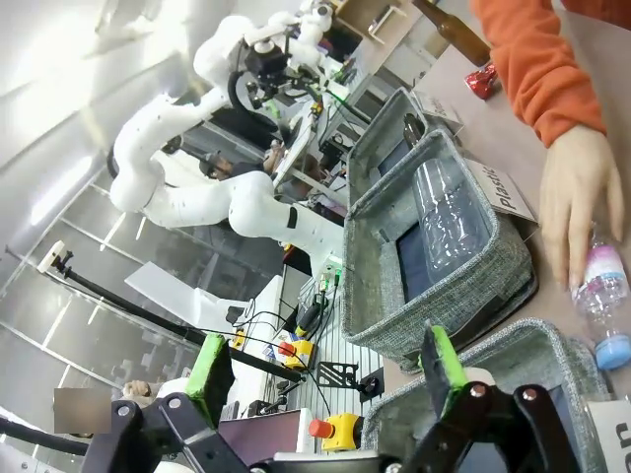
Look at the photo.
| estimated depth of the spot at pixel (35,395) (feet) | 7 |
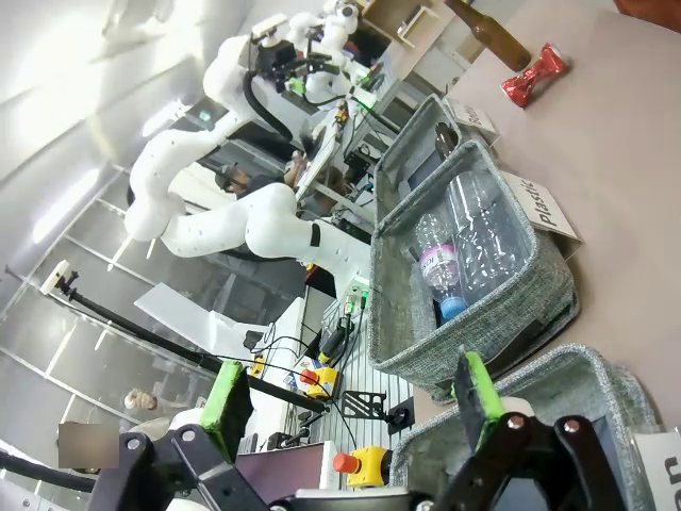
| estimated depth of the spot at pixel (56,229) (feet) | 10 |
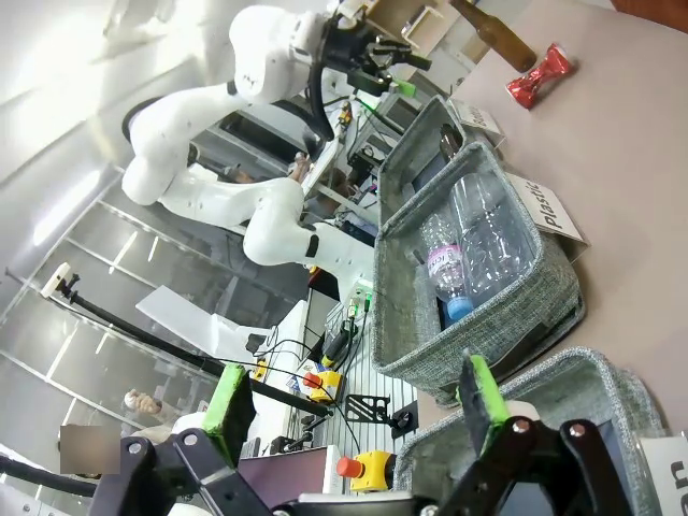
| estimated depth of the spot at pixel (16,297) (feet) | 9 |
